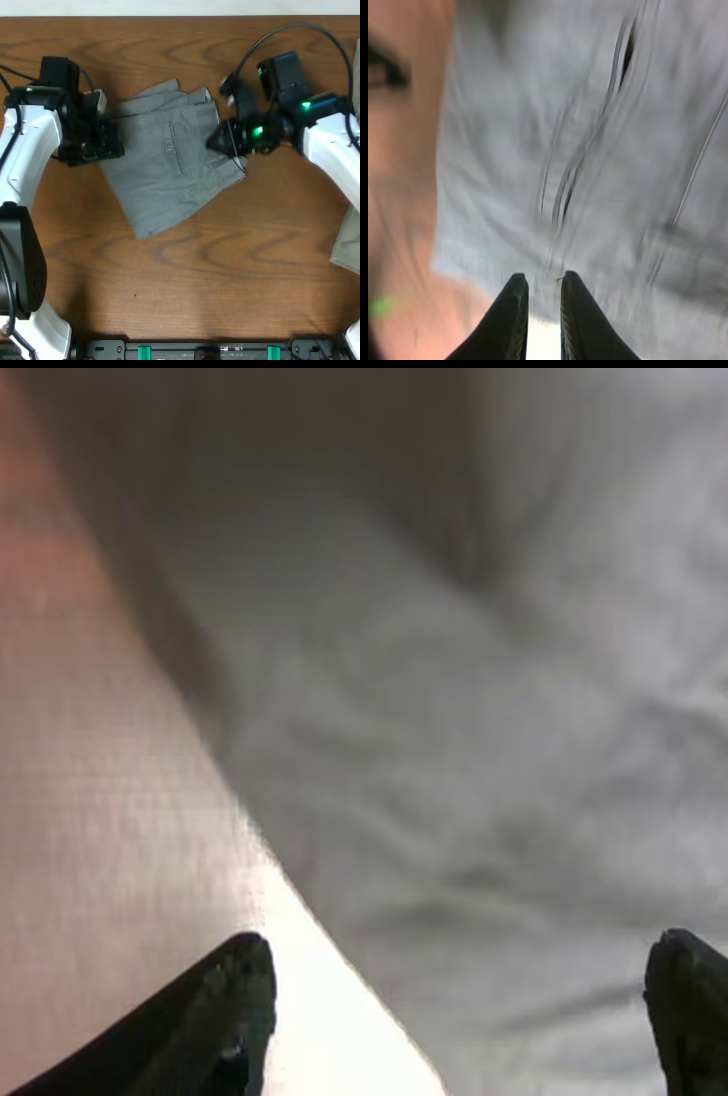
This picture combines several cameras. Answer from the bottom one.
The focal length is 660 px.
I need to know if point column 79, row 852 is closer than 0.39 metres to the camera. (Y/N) Y
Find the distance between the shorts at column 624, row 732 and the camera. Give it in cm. 18.6 centimetres
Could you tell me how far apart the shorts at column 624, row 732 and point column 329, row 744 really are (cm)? 8.7 centimetres
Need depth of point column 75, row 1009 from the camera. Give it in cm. 18.3 centimetres
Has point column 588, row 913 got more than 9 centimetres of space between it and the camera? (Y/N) Y
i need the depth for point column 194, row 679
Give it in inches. 6.4 inches
